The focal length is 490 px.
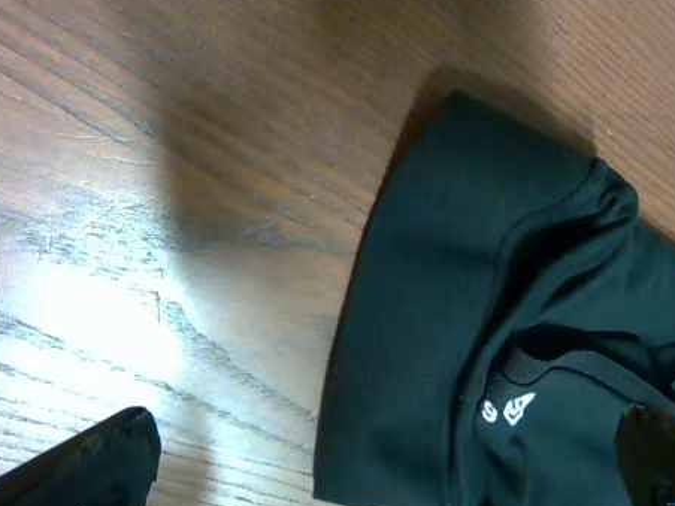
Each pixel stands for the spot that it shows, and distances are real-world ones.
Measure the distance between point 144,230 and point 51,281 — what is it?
3.5 centimetres

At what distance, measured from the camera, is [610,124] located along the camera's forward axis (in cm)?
21.0

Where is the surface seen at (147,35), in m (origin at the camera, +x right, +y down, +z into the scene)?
(-0.062, -0.071, 0.166)

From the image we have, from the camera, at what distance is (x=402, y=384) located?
0.208 meters

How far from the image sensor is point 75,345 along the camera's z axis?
0.603ft

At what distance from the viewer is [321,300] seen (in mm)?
200

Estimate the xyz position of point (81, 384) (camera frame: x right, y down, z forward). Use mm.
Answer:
(-93, 48, 187)

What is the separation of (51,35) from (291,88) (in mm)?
75

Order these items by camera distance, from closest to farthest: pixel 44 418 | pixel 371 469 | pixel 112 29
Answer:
pixel 112 29 → pixel 44 418 → pixel 371 469

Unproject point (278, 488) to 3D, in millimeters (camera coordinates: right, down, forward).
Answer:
(-25, 104, 214)

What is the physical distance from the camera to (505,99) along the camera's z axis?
0.645 ft

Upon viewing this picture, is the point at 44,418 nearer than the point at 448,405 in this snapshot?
Yes

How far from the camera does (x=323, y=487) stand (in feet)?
0.715

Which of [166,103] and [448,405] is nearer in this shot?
[166,103]

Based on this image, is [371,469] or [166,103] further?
[371,469]

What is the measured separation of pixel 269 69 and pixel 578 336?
0.183 metres

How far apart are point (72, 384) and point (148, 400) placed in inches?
1.05

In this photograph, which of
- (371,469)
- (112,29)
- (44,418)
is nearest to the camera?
(112,29)

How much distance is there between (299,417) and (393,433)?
0.139ft

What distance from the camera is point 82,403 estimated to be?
0.189 m

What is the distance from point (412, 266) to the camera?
19.8 centimetres

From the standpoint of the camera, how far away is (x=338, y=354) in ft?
0.672

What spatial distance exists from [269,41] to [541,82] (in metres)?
0.113
